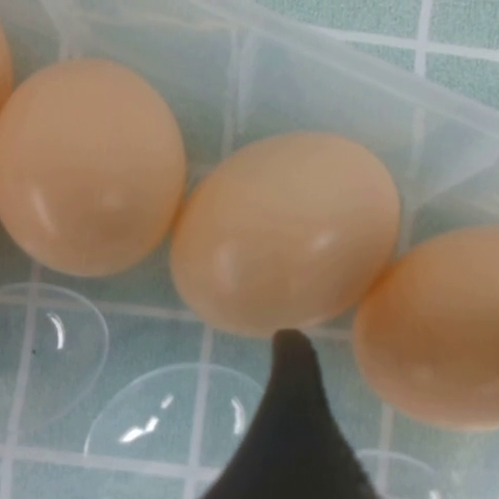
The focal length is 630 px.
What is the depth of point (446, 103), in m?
0.169
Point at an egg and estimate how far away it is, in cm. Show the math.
Position in the image: (451, 323)
Opposite edges: (449, 232), (449, 428)
Size in the image = 428 - 232 = 196 px
Real size ≈ 4.3 cm
Distance from the camera = focal length * real size / size in the image = 630 * 4.3 / 196 = 13.8 cm
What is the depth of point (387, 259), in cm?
14.3
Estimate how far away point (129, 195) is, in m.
0.136
